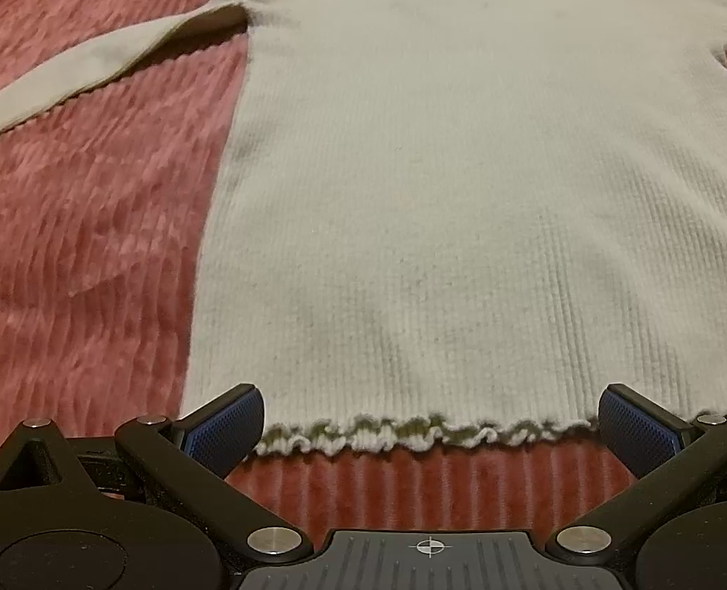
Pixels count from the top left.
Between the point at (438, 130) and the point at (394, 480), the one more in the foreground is the point at (394, 480).
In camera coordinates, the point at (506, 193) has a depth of 26.9 centimeters.
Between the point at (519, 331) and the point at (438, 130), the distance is 13.1 centimeters.
